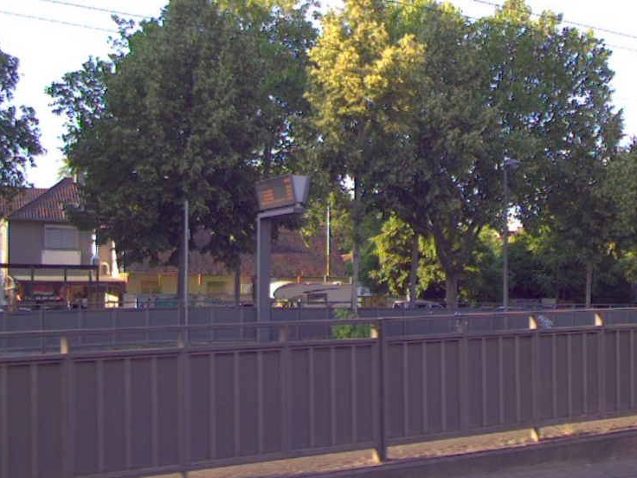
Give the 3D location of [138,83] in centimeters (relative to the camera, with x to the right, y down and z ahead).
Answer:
(-628, -520, 3000)

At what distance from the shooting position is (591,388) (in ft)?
22.7

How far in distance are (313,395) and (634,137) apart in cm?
2075

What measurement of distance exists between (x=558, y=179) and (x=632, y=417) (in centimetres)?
3465

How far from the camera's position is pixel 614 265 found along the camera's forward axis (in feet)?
215

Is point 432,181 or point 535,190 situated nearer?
point 432,181

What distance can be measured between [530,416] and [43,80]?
3487 centimetres

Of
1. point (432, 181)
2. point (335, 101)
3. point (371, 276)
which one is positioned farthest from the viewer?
point (371, 276)

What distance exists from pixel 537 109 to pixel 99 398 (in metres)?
36.8

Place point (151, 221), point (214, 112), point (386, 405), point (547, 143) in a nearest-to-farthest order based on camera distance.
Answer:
point (386, 405), point (214, 112), point (151, 221), point (547, 143)

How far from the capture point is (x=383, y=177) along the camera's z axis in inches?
1313

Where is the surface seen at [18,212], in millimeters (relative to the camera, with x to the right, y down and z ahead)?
(-18876, -1572, 53906)

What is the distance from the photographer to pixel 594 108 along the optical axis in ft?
131

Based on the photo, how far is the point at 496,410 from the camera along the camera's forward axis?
6.39 metres

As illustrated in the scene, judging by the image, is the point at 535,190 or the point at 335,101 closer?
the point at 335,101

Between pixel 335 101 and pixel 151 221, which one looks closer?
pixel 335 101

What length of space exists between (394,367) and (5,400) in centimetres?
261

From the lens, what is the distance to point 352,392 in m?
5.82

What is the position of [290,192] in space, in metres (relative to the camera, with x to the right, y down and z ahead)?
(-0.58, -0.91, 17.58)

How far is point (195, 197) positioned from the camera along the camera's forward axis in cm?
2853

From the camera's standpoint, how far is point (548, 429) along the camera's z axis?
6.54 m

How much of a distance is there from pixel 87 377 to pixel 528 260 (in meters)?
64.1

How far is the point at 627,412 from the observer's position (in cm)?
706
